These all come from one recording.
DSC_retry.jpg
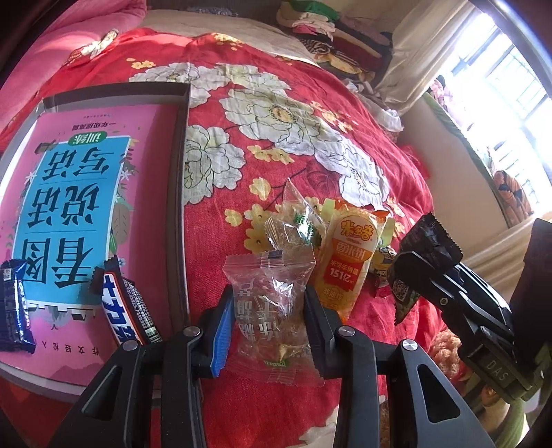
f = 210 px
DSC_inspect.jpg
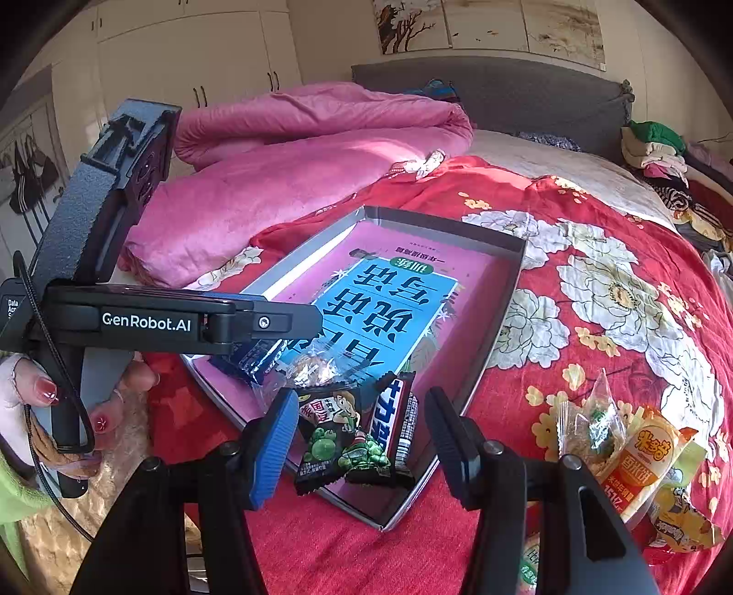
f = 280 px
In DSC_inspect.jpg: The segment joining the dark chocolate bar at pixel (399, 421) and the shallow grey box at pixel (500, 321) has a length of 0.110 m.
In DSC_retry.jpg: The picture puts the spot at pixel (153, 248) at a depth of 0.137 m.
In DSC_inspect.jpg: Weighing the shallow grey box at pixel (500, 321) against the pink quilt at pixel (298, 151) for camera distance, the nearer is the shallow grey box.
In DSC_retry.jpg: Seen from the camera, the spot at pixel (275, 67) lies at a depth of 0.390 m.
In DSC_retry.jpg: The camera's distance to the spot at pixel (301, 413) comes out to 0.122 m.
